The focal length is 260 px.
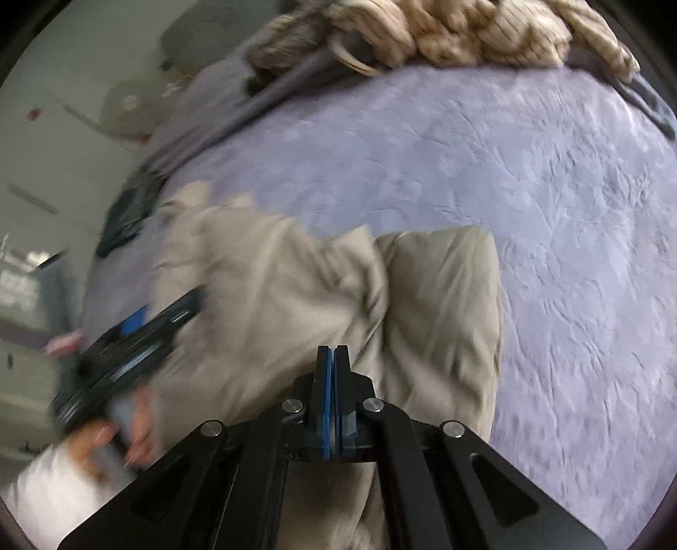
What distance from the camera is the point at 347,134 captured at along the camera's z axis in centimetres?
29.4

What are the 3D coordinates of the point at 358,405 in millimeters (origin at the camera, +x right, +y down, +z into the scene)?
(8, 40, 81)

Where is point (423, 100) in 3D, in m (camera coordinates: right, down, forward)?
(0.120, -0.251, 0.270)

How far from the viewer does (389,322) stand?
137 millimetres

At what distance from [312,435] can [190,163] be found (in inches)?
25.27

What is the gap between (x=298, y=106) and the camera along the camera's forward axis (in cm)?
38.1

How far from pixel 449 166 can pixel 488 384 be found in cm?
20.4

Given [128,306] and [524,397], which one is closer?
[524,397]

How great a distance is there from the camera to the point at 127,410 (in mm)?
130

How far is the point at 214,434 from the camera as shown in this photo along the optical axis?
0.062m

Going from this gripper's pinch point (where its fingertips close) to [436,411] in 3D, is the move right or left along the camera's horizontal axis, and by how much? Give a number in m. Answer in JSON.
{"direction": "right", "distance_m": 0.044}

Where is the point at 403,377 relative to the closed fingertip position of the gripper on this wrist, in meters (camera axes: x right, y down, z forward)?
(0.032, 0.007, -0.013)

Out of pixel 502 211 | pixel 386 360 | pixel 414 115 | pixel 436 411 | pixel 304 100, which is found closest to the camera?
pixel 436 411

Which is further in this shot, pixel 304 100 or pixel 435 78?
pixel 304 100

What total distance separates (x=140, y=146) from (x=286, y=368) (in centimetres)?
241.0

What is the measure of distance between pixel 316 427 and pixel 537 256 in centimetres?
19.2

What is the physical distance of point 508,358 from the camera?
137mm

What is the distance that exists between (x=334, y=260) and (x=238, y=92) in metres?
0.693

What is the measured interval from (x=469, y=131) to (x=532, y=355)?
0.755ft

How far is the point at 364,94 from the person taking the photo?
322 mm

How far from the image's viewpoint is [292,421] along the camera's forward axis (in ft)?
0.241

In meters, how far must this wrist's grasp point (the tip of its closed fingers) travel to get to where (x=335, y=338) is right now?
0.011

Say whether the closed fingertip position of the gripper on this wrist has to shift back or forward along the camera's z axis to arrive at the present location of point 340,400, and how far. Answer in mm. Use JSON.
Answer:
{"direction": "back", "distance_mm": 46}

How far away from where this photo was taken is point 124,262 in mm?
489

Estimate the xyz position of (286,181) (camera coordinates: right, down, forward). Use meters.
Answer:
(-0.062, -0.132, 0.306)

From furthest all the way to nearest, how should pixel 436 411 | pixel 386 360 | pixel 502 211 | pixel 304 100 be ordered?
pixel 304 100 → pixel 502 211 → pixel 386 360 → pixel 436 411

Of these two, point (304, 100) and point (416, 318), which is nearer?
point (416, 318)
